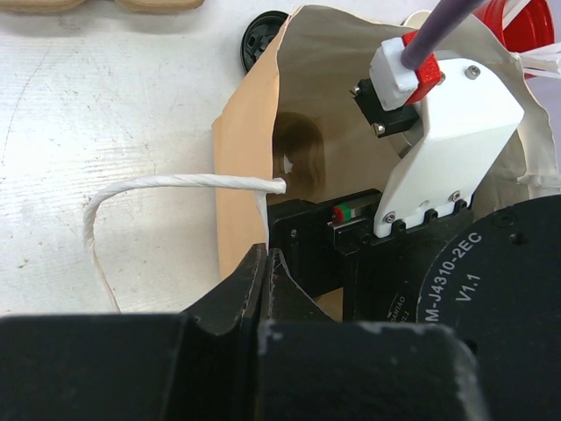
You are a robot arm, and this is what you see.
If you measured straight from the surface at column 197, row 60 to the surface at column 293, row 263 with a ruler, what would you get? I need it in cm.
31.3 centimetres
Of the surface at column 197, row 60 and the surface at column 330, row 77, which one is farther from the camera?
the surface at column 197, row 60
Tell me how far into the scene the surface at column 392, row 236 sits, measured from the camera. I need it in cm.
16.1 centimetres
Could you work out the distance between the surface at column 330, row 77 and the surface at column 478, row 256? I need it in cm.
19.2 centimetres
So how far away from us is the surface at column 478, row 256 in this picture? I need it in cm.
10.9 centimetres
